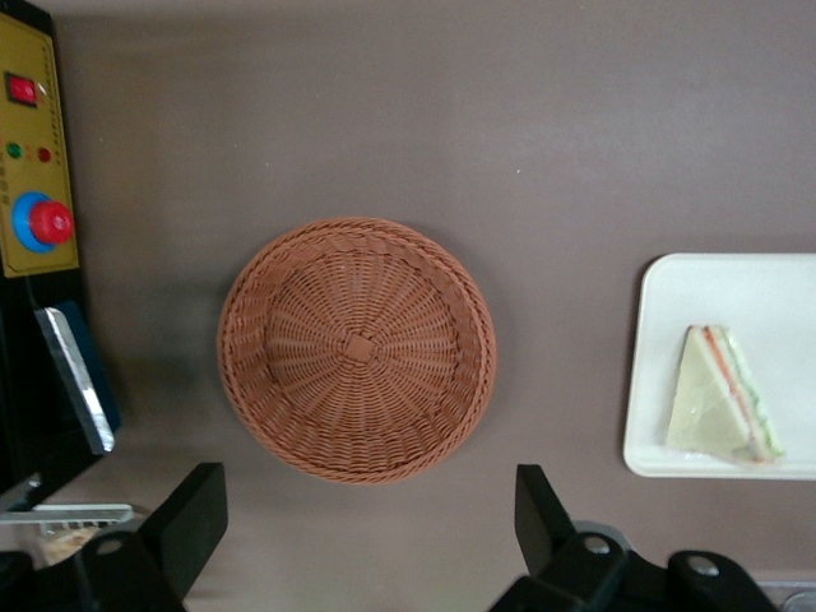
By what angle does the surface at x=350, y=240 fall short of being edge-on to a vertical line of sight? About 34°
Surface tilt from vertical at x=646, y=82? About 90°
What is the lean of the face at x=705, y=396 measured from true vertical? About 83°
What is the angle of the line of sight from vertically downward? About 13°
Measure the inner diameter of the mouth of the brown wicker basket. About 27.5 centimeters
